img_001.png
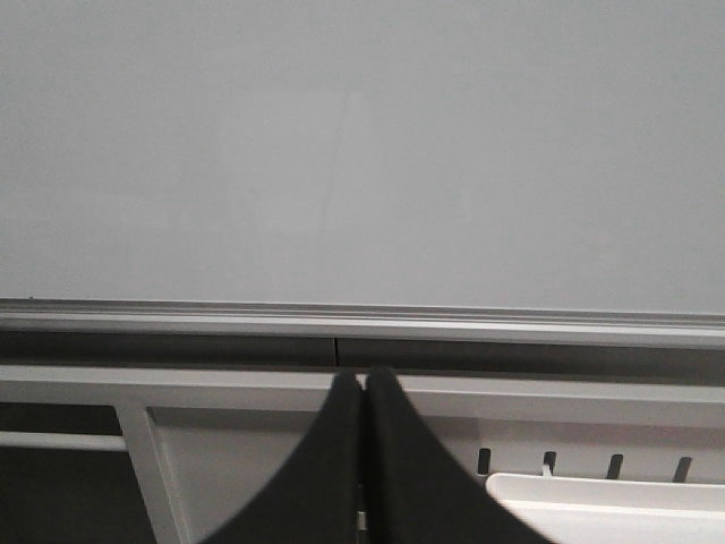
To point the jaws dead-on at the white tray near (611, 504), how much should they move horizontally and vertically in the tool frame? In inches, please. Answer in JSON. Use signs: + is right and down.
{"right_in": 6.3, "down_in": 8.1}
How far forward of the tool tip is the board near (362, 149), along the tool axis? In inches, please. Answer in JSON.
{"result_in": 6.9}
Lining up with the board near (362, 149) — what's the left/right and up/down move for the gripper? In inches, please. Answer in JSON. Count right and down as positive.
{"right_in": 0.0, "down_in": -1.0}
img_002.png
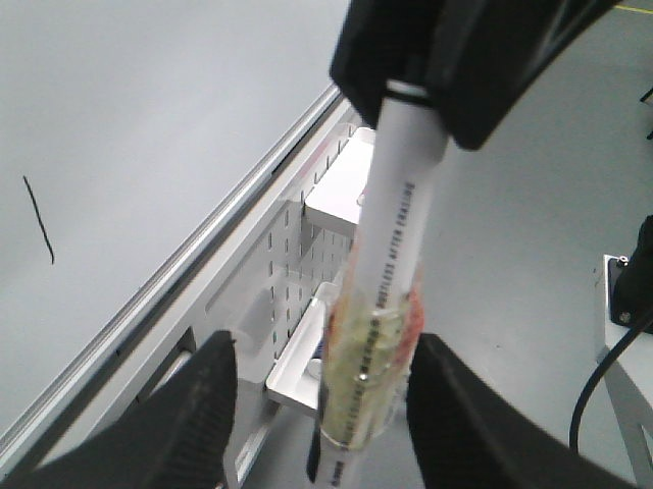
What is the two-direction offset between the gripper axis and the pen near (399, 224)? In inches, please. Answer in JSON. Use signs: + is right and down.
{"right_in": 0.6, "down_in": -1.4}
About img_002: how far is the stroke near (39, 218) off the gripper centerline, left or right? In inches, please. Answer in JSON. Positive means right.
{"right_in": -5.0}
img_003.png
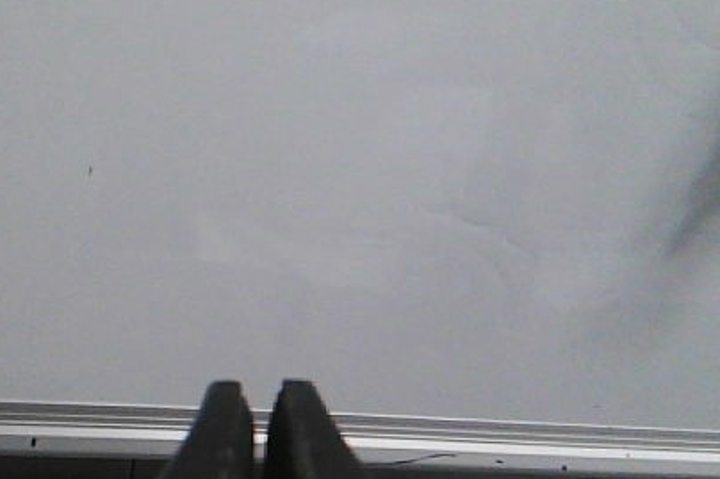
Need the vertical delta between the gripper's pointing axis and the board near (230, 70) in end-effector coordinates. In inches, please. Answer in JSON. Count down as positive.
{"down_in": -0.5}
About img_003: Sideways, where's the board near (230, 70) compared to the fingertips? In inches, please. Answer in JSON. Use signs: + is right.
{"right_in": -0.3}
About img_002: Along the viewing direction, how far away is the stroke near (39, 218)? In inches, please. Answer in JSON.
{"result_in": 9.0}
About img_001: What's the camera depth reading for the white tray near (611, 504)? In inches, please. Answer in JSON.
{"result_in": 14.3}
